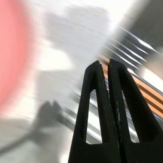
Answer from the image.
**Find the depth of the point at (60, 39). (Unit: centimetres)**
27.9

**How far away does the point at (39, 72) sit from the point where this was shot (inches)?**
10.6

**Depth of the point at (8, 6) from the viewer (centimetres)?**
27.6

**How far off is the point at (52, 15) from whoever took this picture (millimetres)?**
285

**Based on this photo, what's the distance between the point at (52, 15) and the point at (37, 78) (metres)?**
0.077

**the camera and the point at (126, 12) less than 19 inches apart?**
Yes.

